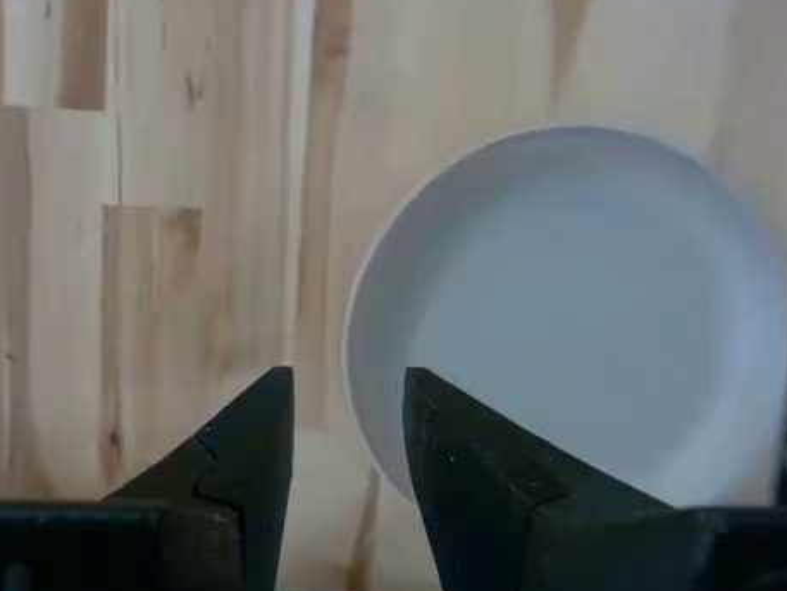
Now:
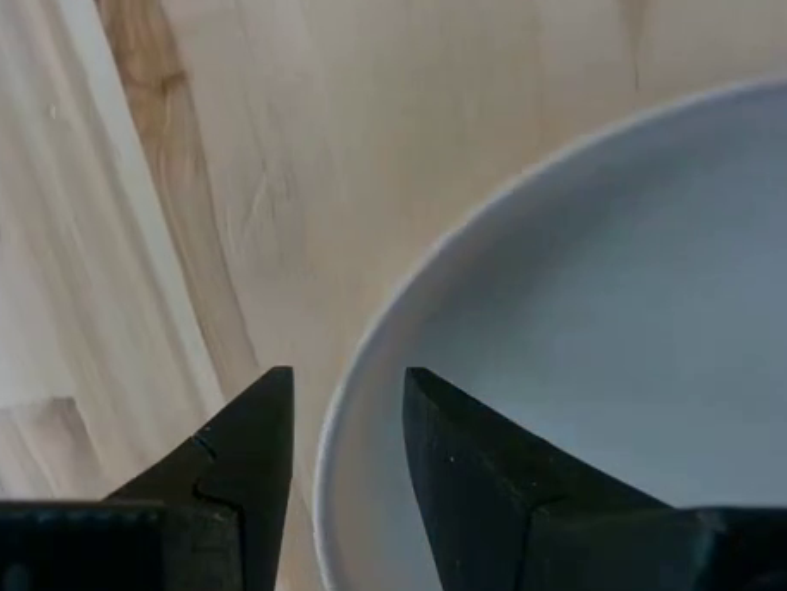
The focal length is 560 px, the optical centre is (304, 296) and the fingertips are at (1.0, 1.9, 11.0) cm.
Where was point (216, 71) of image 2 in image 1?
[364, 56]
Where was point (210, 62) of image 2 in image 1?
[362, 51]
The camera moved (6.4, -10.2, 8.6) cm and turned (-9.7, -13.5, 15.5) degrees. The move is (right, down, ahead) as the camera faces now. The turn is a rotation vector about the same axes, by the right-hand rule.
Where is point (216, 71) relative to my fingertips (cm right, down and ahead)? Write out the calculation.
Same point in image 1: (364, 56)
Lens distortion: small
With the camera's turn undone = (364, 56) rotated by (9.7, 13.5, -15.5) degrees = (423, -107)
Disparity in x = 423 - 216 = 207 px
Pixels from centre = 423 - 304 = 119 px
Depth = (focal length * move right - pixels from centre * move ahead) / disparity = (560 * 6.4 - 119 * 8.6) / 207 = (3584 - 1023.4) / 207 = 2560.6 / 207 = 12.4 cm
Right of the camera = (x - centre x) * depth / focal length = (216 - 304) * 12.4 / 560 = -1.9 cm
Down from the camera = (y - centre y) * depth / focal length = (71 - 296) * 12.4 / 560 = -5.0 cm
Offset = (right, down, depth) - fingertips = (-1.9, -5.0, 12.4) - (1.0, 1.9, 11.0) = (-2.9, -6.9, 1.4) cm
Between the fingers? no
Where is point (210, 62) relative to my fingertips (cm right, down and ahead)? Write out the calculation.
Same point in image 1: (362, 51)
Lens distortion: small
With the camera's turn undone = (362, 51) rotated by (9.7, 13.5, -15.5) degrees = (419, -112)
Disparity in x = 419 - 210 = 209 px
Pixels from centre = 419 - 304 = 115 px
Depth = (focal length * move right - pixels from centre * move ahead) / disparity = (560 * 6.4 - 115 * 8.6) / 209 = (3584 - 989) / 209 = 2595 / 209 = 12.4 cm
Right of the camera = (x - centre x) * depth / focal length = (210 - 304) * 12.4 / 560 = -2.1 cm
Down from the camera = (y - centre y) * depth / focal length = (62 - 296) * 12.4 / 560 = -5.2 cm
Offset = (right, down, depth) - fingertips = (-2.1, -5.2, 12.4) - (1.0, 1.9, 11.0) = (-3.1, -7.1, 1.4) cm
Between the fingers? no
